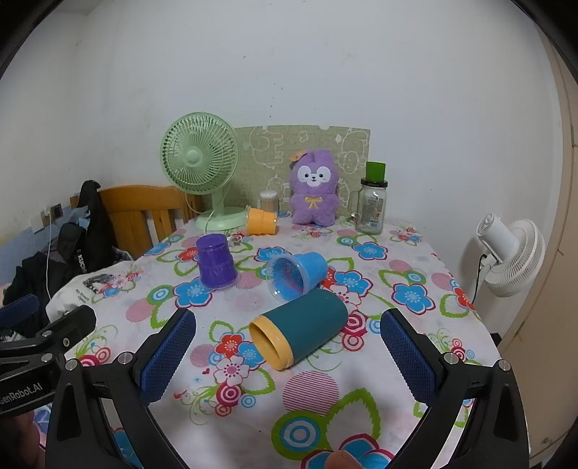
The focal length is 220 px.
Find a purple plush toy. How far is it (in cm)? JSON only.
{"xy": [314, 189], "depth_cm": 57.6}
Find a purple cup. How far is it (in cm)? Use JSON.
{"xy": [216, 262], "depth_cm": 33.9}
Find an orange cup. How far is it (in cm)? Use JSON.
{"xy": [262, 221], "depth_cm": 53.1}
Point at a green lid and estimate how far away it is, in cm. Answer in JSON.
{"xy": [375, 172], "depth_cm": 49.6}
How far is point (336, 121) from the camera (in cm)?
57.2
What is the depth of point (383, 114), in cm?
53.3
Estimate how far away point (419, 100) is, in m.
0.48
